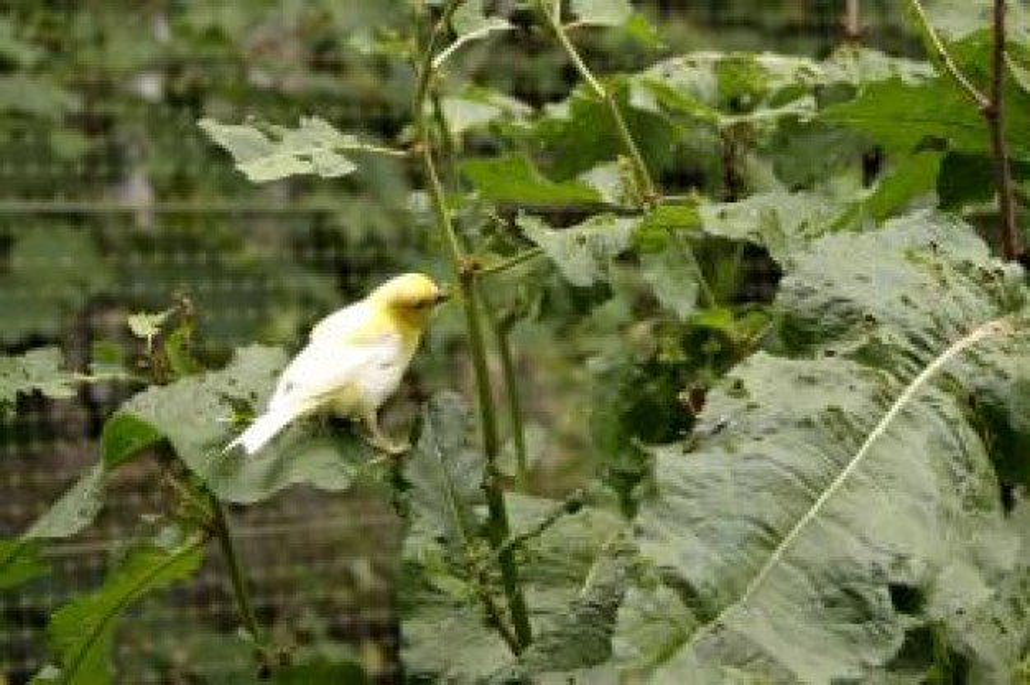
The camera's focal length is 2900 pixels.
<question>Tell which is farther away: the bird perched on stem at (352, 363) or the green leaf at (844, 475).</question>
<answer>The bird perched on stem, I'd say.</answer>
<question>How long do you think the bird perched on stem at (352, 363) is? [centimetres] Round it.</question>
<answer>12 centimetres end to end.</answer>
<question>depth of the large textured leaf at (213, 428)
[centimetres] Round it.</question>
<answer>Approximately 141 centimetres.</answer>
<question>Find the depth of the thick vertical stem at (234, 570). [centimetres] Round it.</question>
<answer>It's 152 centimetres away.</answer>
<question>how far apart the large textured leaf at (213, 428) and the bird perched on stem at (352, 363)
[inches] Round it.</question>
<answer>Roughly 3 inches.</answer>
